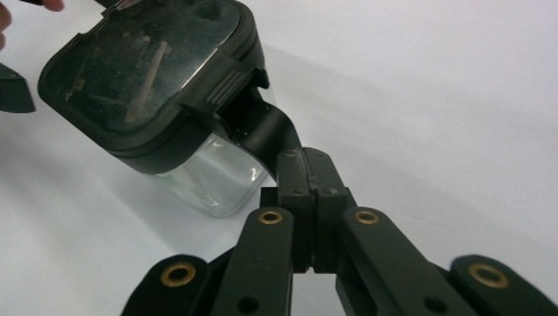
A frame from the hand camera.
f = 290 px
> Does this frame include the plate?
Nope.
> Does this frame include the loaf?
Nope.
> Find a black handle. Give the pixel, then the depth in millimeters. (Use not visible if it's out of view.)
263,129, 95 millimetres
